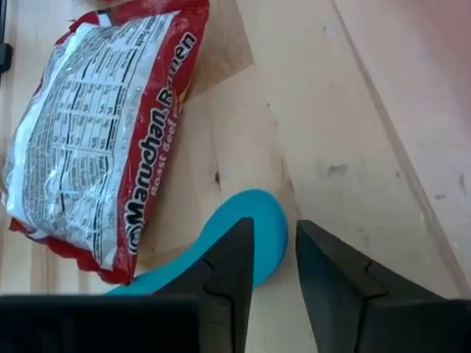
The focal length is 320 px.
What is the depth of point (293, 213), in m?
0.13
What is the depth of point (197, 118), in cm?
16.4
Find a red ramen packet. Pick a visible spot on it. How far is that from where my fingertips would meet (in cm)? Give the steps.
Where the fingertips would meet: pixel (276, 232), depth ≈ 10.9 cm
Red ramen packet: pixel (94, 136), depth ≈ 14.0 cm
Ahead = object depth − fingertip depth = 14.0 − 10.9 = 3.1 cm
Right of the fingertips ≈ -7.7 cm
Down from the fingertips ≈ -3.7 cm
Distance = √(ahead² + right² + down²) = √(3.1² + (-7.7)² + (-3.7)²) = 9.1 cm
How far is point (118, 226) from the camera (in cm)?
13.9
